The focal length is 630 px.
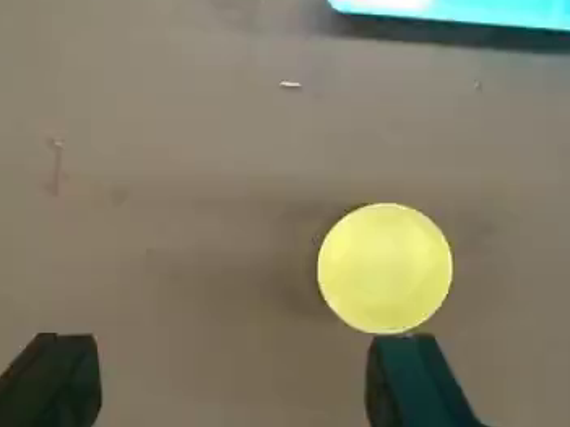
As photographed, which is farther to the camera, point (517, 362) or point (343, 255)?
point (517, 362)

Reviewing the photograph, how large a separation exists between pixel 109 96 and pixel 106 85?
1.1cm

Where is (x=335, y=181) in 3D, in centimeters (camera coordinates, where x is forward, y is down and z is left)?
(59.3, -3.2, -4.7)

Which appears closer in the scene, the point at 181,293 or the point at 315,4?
the point at 315,4

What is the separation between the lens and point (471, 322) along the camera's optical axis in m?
0.621

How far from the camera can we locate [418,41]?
0.564m

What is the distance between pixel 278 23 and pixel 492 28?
0.196 m

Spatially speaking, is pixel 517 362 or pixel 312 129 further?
pixel 517 362

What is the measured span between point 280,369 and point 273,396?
30 mm

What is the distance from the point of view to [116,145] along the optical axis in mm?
589

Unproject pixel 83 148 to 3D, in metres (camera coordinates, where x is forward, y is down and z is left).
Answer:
(0.591, -0.062, 0.191)

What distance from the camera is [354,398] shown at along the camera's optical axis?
2.097ft

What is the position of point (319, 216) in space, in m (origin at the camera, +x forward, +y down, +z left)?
(0.601, 0.002, -0.032)

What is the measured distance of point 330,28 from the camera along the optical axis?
563 millimetres

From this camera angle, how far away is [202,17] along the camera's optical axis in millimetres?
562

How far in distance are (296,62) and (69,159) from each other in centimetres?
23.5

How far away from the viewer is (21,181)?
1.963ft

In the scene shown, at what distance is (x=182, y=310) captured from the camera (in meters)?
0.623

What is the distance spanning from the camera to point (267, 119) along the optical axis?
0.582m

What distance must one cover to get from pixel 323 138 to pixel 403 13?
0.492ft

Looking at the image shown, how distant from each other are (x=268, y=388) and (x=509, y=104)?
1.175 ft
